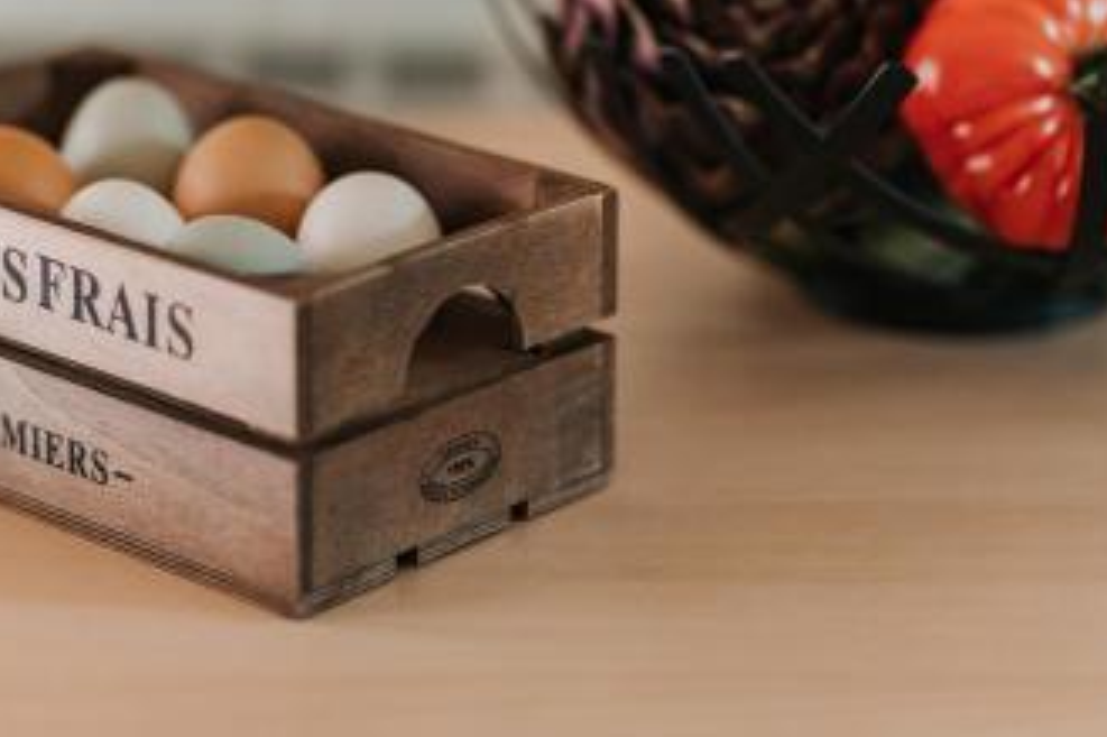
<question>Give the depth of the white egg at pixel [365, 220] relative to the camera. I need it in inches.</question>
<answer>50.8 inches</answer>
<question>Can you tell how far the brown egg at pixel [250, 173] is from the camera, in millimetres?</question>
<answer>1335 millimetres</answer>
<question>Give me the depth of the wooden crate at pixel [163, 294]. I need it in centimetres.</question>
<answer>123.7 centimetres</answer>
